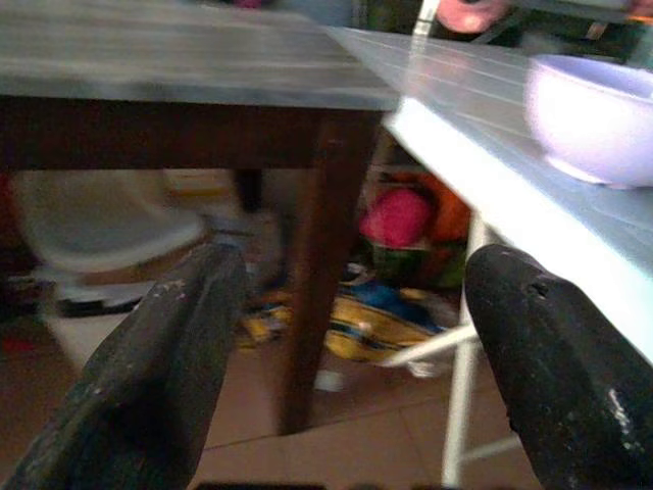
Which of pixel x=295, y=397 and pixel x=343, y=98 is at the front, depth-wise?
Pixel x=343, y=98.
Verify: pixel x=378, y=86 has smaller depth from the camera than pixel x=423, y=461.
Yes.
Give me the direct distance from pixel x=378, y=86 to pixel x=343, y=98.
Approximately 4.8 centimetres.
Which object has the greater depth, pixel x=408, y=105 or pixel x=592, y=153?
Pixel x=408, y=105.
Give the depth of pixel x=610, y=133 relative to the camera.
Approximately 26.0 centimetres.
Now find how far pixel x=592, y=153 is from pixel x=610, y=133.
Approximately 2.0 centimetres.
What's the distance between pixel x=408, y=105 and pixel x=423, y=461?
Approximately 69.1 centimetres.
